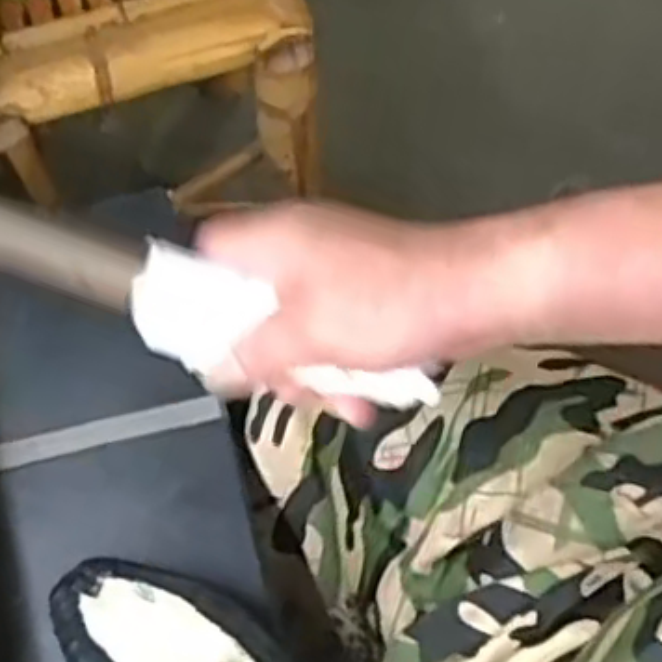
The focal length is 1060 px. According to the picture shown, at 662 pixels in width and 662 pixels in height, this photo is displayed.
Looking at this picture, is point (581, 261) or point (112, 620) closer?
point (581, 261)

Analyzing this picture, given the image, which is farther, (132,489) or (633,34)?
(633,34)

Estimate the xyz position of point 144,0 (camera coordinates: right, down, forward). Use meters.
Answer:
(-0.139, -0.246, 0.778)

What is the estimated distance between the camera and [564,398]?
0.574 metres

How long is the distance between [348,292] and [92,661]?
27.1 cm

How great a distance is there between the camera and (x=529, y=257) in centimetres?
38.6

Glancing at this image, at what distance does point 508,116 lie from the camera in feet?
4.972

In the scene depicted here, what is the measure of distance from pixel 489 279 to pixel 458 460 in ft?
0.686

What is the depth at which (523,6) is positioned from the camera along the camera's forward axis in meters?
1.455

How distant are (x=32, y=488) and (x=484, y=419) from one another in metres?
0.262

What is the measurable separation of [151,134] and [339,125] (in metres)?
0.308

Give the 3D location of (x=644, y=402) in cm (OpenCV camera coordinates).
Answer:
(16.8, 3.8, 57.9)

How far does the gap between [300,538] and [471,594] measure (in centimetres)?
17.3

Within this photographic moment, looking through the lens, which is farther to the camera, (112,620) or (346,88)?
(346,88)

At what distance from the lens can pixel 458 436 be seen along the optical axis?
0.580 m

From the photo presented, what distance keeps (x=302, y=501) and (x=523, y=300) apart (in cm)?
31.0

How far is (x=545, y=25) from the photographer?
4.802 ft

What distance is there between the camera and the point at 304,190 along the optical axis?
1016 mm

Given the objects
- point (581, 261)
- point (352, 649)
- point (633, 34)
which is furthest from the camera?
point (633, 34)

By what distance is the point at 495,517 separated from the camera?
558 mm

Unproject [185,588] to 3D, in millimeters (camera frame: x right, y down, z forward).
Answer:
(-78, 138, 571)

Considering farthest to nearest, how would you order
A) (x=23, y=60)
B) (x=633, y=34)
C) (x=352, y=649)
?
(x=633, y=34) > (x=23, y=60) > (x=352, y=649)

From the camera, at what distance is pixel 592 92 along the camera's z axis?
1492 mm
